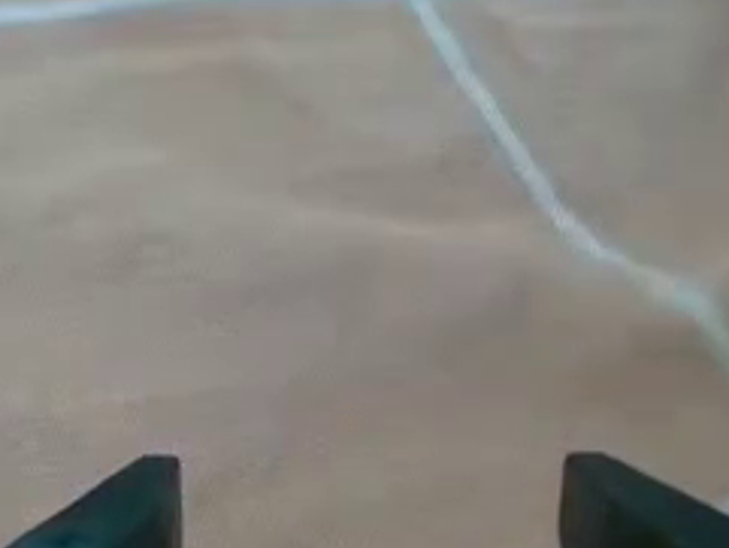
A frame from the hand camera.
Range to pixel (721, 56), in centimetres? approx. 29.9 cm
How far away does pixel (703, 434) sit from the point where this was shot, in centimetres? approx. 21.1 cm
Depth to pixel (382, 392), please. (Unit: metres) approx. 0.196 m
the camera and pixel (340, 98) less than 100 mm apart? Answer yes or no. no
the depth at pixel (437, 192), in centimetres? approx. 23.3 cm
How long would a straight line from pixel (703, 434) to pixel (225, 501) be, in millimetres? approx. 104 mm
